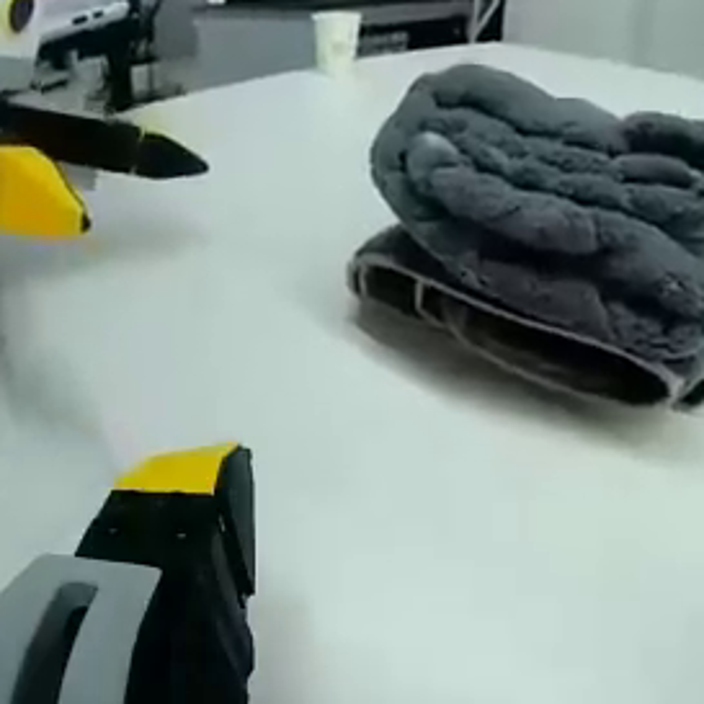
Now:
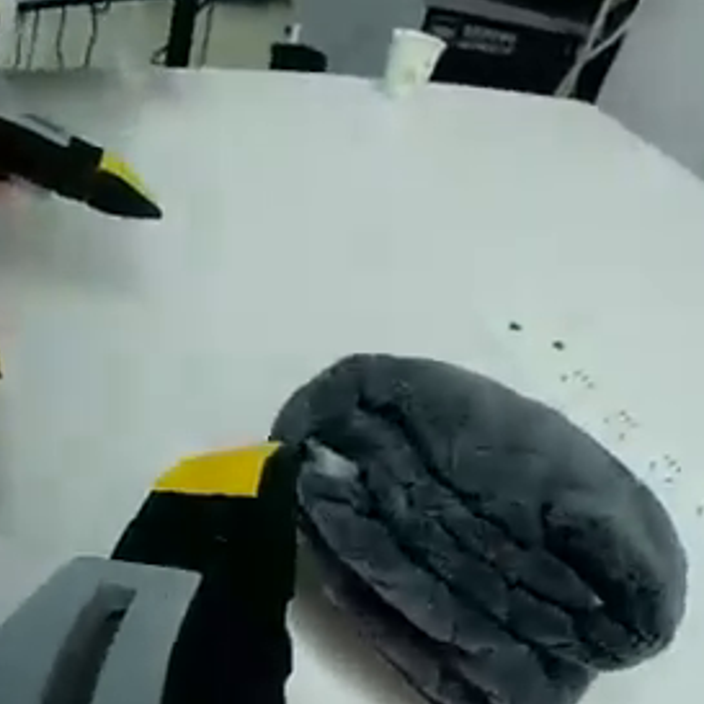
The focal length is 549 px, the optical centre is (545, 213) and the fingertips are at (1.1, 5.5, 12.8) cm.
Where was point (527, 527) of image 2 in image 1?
[612, 139]
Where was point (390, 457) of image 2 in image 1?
[479, 127]
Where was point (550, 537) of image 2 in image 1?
[635, 140]
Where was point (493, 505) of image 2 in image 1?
[578, 129]
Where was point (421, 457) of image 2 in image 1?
[505, 122]
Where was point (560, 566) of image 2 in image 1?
[654, 158]
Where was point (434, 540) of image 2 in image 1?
[539, 173]
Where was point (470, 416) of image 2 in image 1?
[529, 90]
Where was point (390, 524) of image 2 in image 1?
[498, 172]
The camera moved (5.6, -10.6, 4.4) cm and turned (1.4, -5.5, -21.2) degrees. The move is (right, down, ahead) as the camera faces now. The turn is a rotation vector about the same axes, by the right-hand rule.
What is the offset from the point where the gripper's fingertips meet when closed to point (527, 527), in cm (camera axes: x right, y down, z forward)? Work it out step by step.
Match in image 1: (612, 139)
Lens distortion: too large to triangulate
Estimated depth ≈ 15.1 cm
Right of the camera ≈ -0.6 cm
Down from the camera ≈ 9.8 cm
Offset = (right, down, depth) - fingertips = (-0.6, 9.8, 15.1) - (1.1, 5.5, 12.8) = (-1.7, 4.3, 2.3) cm
Between the fingers? no
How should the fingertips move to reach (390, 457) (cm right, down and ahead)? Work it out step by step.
Match in image 1: (479, 127)
Lens distortion: too large to triangulate
Estimated depth ≈ 15.6 cm
Right of the camera ≈ -4.9 cm
Down from the camera ≈ 7.7 cm
Offset = (right, down, depth) - fingertips = (-4.9, 7.7, 15.6) - (1.1, 5.5, 12.8) = (-6.0, 2.2, 2.8) cm
Between the fingers? no
